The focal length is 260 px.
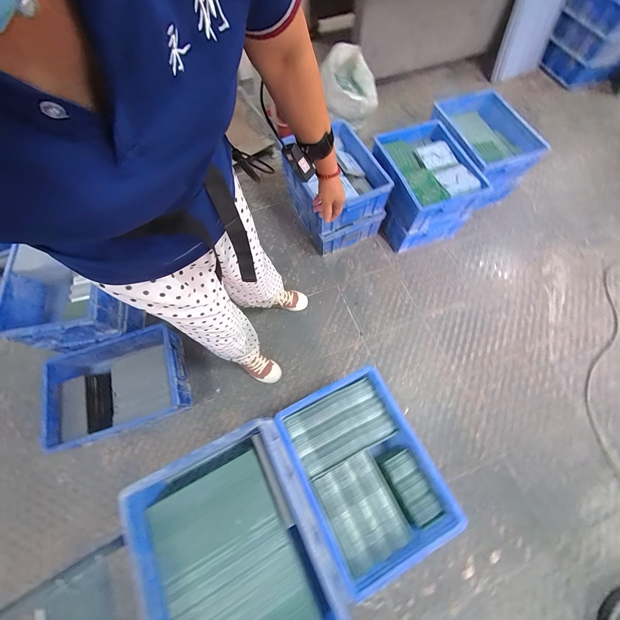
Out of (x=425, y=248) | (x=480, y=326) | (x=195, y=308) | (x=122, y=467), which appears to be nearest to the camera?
(x=195, y=308)

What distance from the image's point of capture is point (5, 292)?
0.973m

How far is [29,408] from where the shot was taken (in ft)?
3.762

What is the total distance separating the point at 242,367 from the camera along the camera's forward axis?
1.146 meters

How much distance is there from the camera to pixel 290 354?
1.169 meters

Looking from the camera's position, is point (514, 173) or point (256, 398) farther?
point (514, 173)

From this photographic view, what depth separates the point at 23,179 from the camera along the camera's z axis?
6.63 inches

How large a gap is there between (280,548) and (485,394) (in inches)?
38.36

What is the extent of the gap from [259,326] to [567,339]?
140.2cm

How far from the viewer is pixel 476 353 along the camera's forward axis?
1.159 meters

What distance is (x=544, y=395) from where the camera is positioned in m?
1.088

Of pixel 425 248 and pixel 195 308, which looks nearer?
pixel 195 308

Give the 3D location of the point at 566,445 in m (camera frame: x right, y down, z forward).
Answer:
(1.007, 0.534, 1.029)

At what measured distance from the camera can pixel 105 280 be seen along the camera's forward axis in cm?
43.9

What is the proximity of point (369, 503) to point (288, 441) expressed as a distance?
0.283m

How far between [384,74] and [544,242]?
4.795ft

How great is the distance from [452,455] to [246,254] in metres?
1.076

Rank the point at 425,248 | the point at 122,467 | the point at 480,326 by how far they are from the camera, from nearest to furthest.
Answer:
1. the point at 122,467
2. the point at 480,326
3. the point at 425,248

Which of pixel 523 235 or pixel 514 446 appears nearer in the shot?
pixel 514 446

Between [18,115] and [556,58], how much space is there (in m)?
2.793

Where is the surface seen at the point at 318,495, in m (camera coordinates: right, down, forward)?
(0.024, 0.528, 0.744)

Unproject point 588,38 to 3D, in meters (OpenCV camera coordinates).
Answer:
(1.610, -1.570, 1.510)

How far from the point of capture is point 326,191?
0.578 metres
